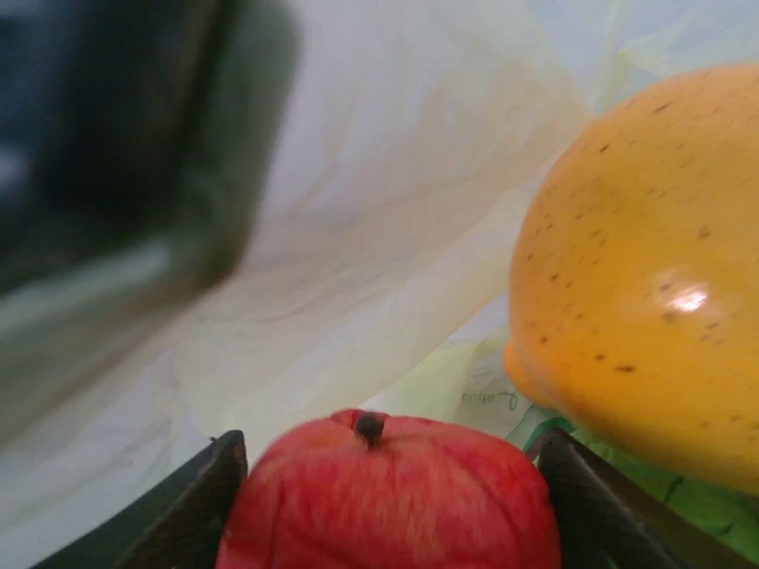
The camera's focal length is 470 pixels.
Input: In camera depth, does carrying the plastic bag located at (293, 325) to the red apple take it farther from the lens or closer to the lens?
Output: closer
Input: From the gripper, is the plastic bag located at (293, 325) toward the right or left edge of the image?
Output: left
